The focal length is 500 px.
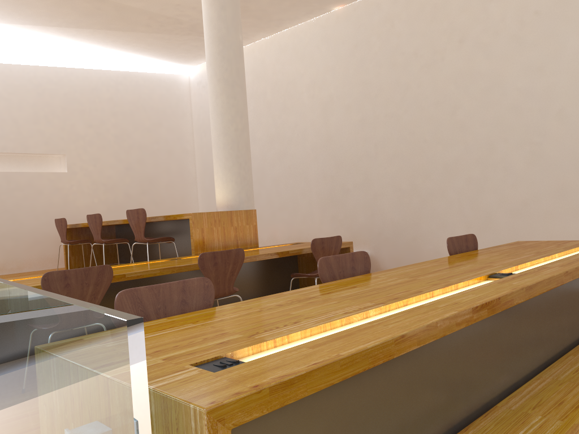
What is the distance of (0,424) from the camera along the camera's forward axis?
157 centimetres

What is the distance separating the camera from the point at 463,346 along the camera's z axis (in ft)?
4.63

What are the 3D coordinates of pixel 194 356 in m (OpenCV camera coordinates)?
(-0.21, 0.31, 1.11)

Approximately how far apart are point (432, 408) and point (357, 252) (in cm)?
127

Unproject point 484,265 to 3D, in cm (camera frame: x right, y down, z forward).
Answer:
(90, 23, 232)

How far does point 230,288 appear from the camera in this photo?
3486 mm

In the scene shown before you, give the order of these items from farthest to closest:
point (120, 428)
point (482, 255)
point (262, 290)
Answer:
point (262, 290), point (482, 255), point (120, 428)

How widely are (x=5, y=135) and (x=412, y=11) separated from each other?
5490 millimetres

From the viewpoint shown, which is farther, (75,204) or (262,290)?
(75,204)

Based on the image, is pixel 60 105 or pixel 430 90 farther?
pixel 60 105

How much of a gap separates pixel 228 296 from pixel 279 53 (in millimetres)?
4710

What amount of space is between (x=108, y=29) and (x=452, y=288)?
6.42 metres

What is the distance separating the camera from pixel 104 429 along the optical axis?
32.1 inches

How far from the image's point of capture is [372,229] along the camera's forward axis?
6199 millimetres

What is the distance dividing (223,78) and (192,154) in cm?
357

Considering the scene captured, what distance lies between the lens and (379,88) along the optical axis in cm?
601

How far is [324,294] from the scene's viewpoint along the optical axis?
183 centimetres

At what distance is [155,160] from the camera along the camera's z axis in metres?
8.34

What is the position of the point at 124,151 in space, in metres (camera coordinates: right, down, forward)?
(-2.63, -1.05, 7.97)

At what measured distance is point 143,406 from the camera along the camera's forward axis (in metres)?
0.75

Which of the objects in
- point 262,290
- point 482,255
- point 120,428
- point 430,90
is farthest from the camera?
point 430,90

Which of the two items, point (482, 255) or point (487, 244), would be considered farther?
point (487, 244)

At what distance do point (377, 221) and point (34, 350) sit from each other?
5.25 m
